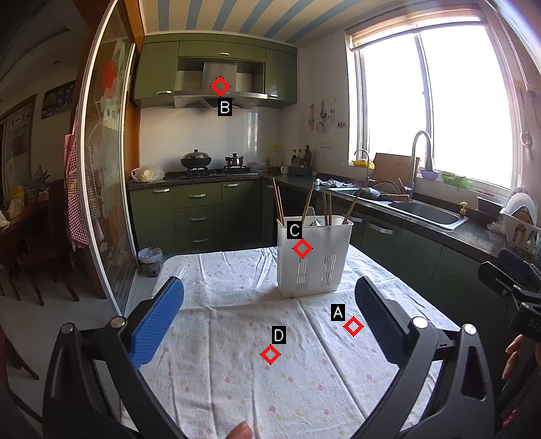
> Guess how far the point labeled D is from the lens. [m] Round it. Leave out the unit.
0.27
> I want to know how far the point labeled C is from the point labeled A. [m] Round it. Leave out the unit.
0.18
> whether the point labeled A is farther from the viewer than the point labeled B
no
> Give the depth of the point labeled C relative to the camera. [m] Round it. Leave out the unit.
0.38
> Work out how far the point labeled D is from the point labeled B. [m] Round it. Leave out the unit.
2.26
